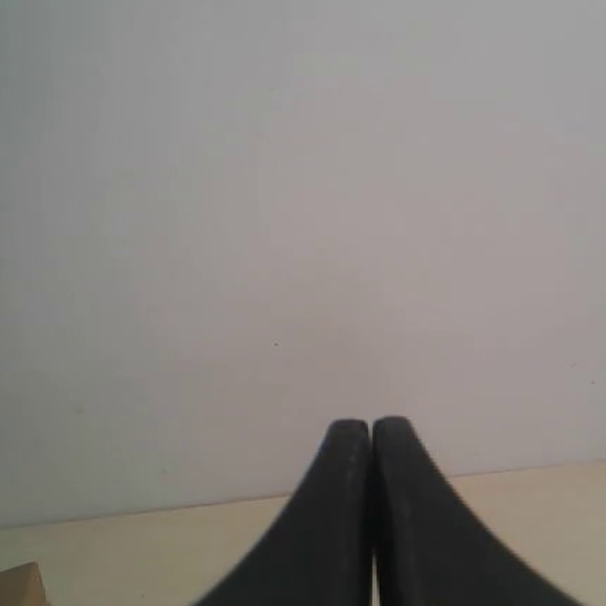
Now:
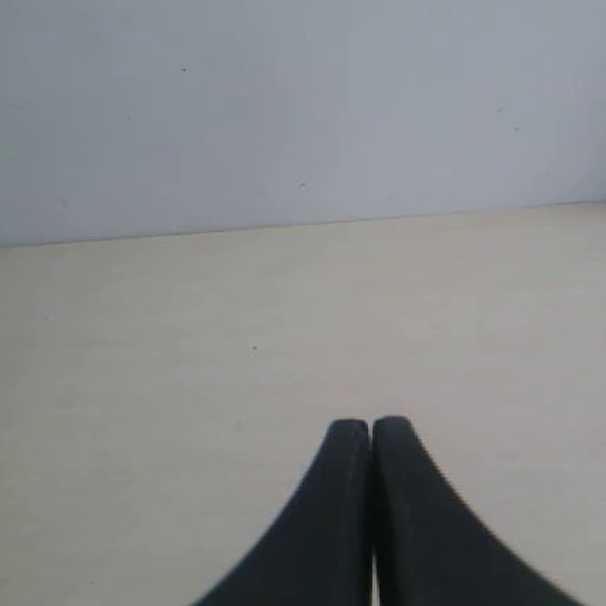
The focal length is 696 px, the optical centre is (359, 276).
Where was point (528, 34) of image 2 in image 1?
[587, 300]
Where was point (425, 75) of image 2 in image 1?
[494, 340]
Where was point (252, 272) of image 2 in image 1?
hidden
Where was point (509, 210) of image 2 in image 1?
[592, 464]
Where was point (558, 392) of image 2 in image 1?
out of view
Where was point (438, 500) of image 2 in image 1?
on the gripper
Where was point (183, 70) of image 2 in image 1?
[275, 347]
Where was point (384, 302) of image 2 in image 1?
hidden
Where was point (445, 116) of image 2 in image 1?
[517, 376]
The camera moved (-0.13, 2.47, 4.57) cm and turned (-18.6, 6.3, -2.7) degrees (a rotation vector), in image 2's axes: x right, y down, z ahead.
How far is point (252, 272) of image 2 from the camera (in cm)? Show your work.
Match in image 1: hidden, so can't triangulate
Estimated depth: about 62.0 cm
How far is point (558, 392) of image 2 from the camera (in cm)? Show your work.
Match in image 1: out of view, so can't triangulate
Estimated depth: about 43.6 cm
